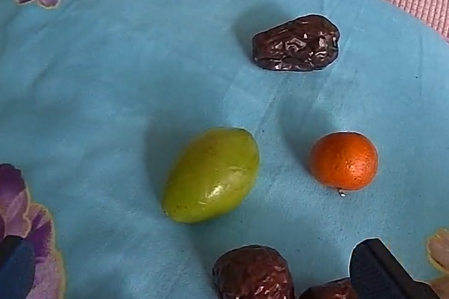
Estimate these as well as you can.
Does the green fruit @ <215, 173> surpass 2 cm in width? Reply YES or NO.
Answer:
YES
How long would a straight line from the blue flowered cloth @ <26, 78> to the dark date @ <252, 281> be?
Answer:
17.1 cm
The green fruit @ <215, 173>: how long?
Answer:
5.2 cm
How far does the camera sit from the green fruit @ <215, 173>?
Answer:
16.1 cm
